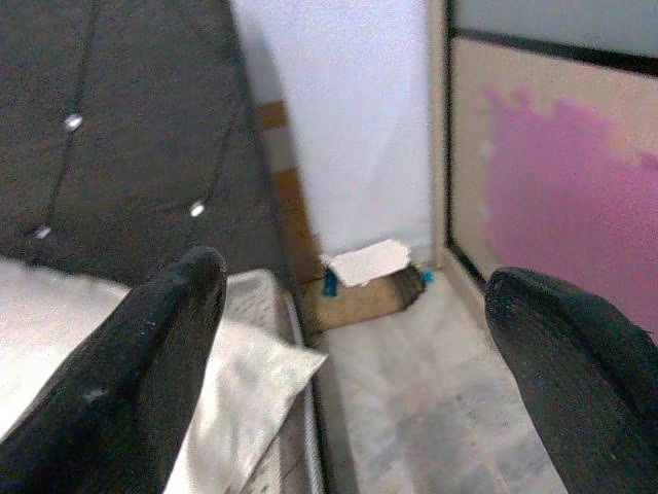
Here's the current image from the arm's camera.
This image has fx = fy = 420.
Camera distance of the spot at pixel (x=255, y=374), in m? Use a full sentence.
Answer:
From the viewpoint of this photo, the spot at pixel (x=255, y=374) is 0.524 metres away.
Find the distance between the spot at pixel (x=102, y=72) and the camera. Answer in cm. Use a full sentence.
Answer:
The distance from the camera to the spot at pixel (x=102, y=72) is 63.4 centimetres.
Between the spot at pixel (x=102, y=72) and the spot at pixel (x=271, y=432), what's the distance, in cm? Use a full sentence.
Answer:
Measured point to point, the spot at pixel (x=102, y=72) and the spot at pixel (x=271, y=432) are 56.9 centimetres apart.
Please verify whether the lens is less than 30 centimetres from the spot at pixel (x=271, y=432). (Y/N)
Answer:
N
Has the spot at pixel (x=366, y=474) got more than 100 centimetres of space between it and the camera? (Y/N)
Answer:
N
